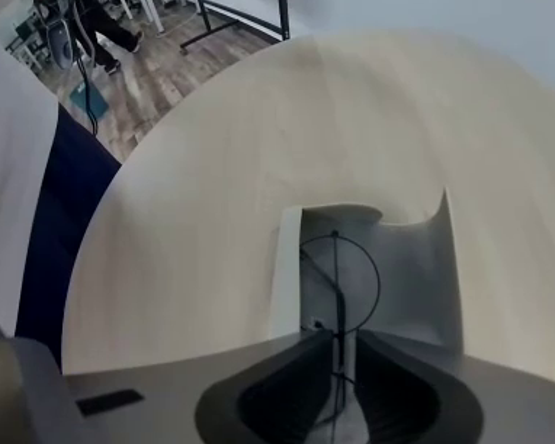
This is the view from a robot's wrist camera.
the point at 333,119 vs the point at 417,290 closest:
the point at 417,290
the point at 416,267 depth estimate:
11.7 cm
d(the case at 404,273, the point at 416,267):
0.9 cm
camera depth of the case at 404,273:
11.8 cm
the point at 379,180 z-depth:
14.5 cm
